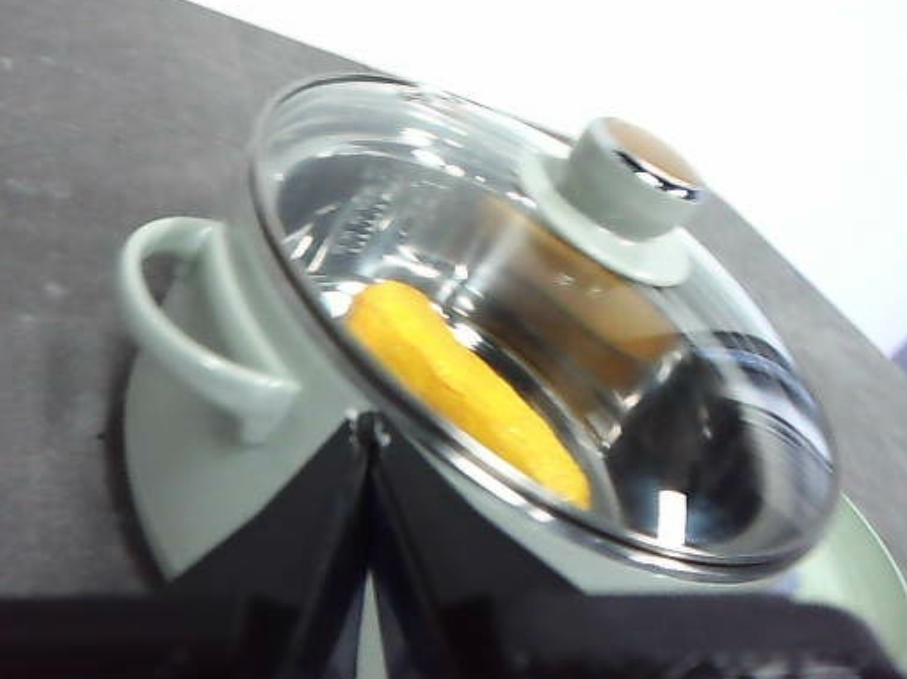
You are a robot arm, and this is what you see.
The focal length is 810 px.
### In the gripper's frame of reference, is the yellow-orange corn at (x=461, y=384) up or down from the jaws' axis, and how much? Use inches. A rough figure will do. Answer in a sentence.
For the arm to point straight at the yellow-orange corn at (x=461, y=384), its up/down shift in the tool frame is 3in down.

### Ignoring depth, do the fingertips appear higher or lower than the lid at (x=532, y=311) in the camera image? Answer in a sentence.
In the camera image, the fingertips appear lower than the lid at (x=532, y=311).

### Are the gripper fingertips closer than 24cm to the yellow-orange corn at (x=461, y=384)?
Yep.

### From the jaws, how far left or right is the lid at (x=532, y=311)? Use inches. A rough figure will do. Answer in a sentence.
Relative to the jaws, the side-to-side position of the lid at (x=532, y=311) is 3in to the right.

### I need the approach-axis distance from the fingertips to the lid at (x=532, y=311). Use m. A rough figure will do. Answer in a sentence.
Ignoring sideways offset, the lid at (x=532, y=311) is ahead of the fingertips along the gripper's pointing direction by 0.25m.

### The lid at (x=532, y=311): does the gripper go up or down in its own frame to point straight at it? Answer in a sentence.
For pointing at the lid at (x=532, y=311), the required vertical shift in the gripper frame is down.

